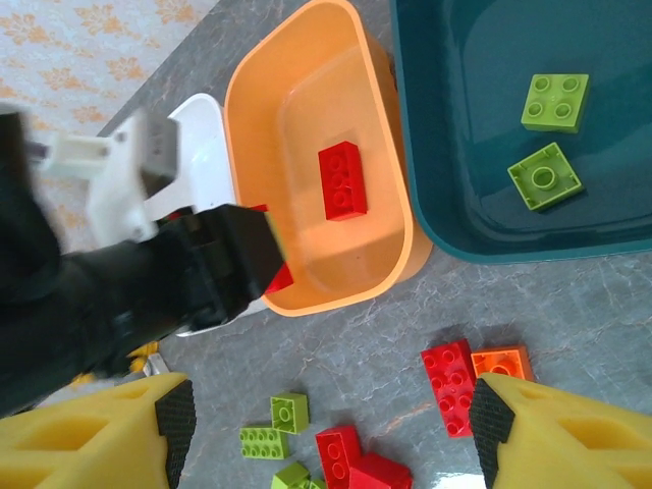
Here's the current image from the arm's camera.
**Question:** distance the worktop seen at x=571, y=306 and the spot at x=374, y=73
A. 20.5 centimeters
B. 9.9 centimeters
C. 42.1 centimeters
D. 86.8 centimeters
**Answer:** A

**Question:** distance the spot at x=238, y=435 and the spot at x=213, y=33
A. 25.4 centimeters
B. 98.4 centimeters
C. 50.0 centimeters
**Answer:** C

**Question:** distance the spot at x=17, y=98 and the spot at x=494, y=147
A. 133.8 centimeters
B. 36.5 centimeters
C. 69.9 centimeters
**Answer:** C

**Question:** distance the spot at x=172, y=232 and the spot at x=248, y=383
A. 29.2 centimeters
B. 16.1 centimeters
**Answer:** A

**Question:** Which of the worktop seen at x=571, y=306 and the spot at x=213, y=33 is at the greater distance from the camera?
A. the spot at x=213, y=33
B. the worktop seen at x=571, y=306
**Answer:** A

